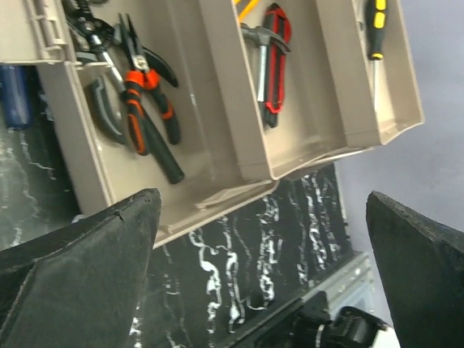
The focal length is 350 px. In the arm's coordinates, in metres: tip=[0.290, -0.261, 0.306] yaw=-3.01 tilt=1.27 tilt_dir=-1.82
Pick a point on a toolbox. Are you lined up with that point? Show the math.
Toolbox: pixel (329, 112)
Where the gripper would land if lowered straight down: (35, 217)
Gap right in the image ~ 0.264 m
Gap up in the image ~ 0.137 m
Image right, in the arm's axes = (cos(yaw), sin(yaw)) = (cos(-3.01), sin(-3.01)) = (-0.991, -0.131)
Image up, in the arm's axes = (-sin(yaw), cos(yaw)) = (0.131, -0.991)
Move = gap right * image right + gap up * image up = 0.264 * (-0.991, -0.131) + 0.137 * (0.131, -0.991) = (-0.244, -0.170) m
New position = tip + move = (0.290, -0.261) + (-0.244, -0.170) = (0.046, -0.431) m
Length of the move = sqrt((-0.244)**2 + (-0.170)**2) = 0.297 m
Lined up (within 0.02 m)? 0.297 >= 0.02, so no
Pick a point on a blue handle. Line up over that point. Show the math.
Blue handle: pixel (11, 74)
Where the gripper would land if lowered straight down: (35, 217)
Gap right in the image ~ -0.040 m
Gap up in the image ~ 0.129 m
Image right, in the arm's axes = (cos(yaw), sin(yaw)) = (cos(-3.01), sin(-3.01)) = (-0.991, -0.131)
Image up, in the arm's axes = (-sin(yaw), cos(yaw)) = (0.131, -0.991)
Move = gap right * image right + gap up * image up = -0.040 * (-0.991, -0.131) + 0.129 * (0.131, -0.991) = (0.057, -0.123) m
New position = tip + move = (0.290, -0.261) + (0.057, -0.123) = (0.347, -0.384) m
Length of the move = sqrt(0.057**2 + (-0.123)**2) = 0.136 m
Lined up to begin with (within 0.02 m)? 0.136 >= 0.02, so no
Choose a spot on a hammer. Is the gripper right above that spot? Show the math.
Hammer: pixel (257, 35)
Where the gripper would land if lowered straight down: (35, 217)
Gap right in the image ~ 0.147 m
Gap up in the image ~ 0.199 m
Image right, in the arm's axes = (cos(yaw), sin(yaw)) = (cos(-3.01), sin(-3.01)) = (-0.991, -0.131)
Image up, in the arm's axes = (-sin(yaw), cos(yaw)) = (0.131, -0.991)
Move = gap right * image right + gap up * image up = 0.147 * (-0.991, -0.131) + 0.199 * (0.131, -0.991) = (-0.120, -0.216) m
New position = tip + move = (0.290, -0.261) + (-0.120, -0.216) = (0.170, -0.477) m
Length of the move = sqrt((-0.120)**2 + (-0.216)**2) = 0.247 m
Lined up (within 0.02 m)? 0.247 >= 0.02, so no
